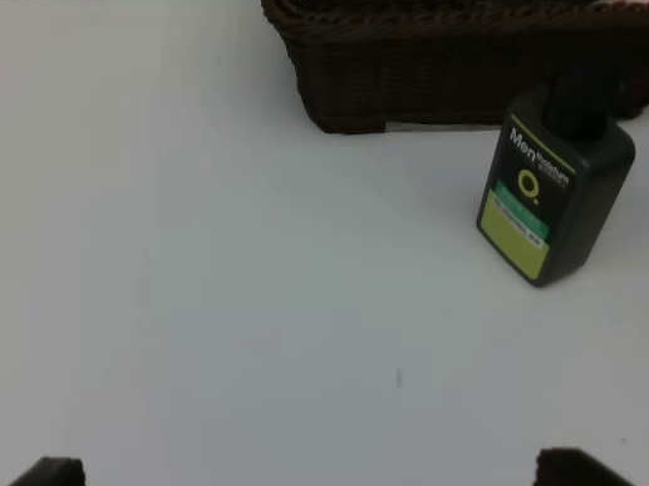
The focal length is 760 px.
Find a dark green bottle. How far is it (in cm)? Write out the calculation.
Position in the image: (564, 158)
Endpoints: (498, 144), (613, 199)
Size in pixels = sqrt((613 - 498)**2 + (199 - 144)**2) = 127 px
Real size ~ 6.4 cm
Depth = focal length * real size / size in pixels = 760 * 6.4 / 127 = 38.3 cm
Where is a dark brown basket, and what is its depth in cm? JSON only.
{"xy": [379, 54], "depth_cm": 45.8}
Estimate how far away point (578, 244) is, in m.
0.410
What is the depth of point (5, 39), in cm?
59.2
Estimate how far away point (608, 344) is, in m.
0.412
